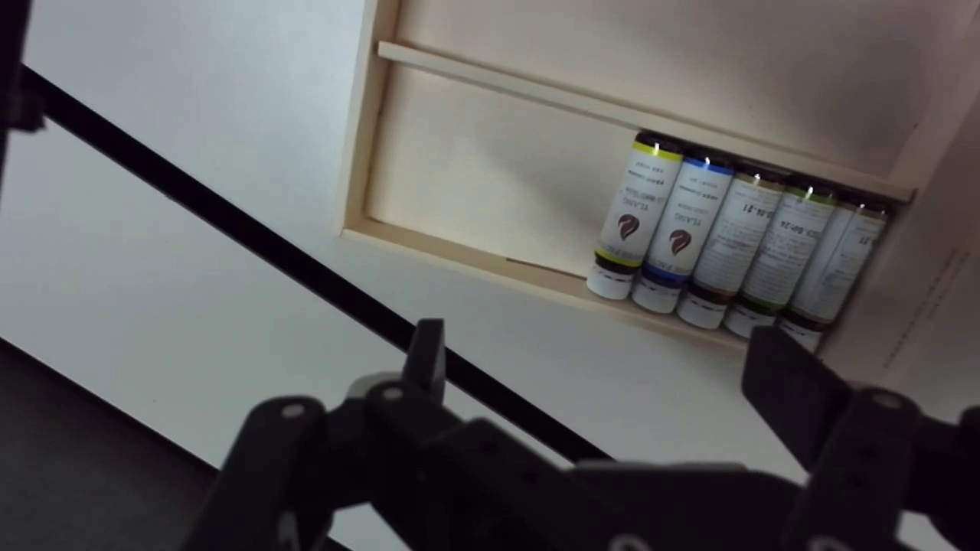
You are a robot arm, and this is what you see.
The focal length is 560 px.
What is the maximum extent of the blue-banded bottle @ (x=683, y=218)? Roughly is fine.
76 millimeters
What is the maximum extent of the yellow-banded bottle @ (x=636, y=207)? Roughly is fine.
77 millimeters
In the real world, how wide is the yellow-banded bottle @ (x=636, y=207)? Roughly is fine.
23 millimeters
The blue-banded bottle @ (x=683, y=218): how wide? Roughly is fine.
23 millimeters
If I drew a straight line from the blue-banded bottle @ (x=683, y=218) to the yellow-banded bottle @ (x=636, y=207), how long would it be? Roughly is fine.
22 millimeters
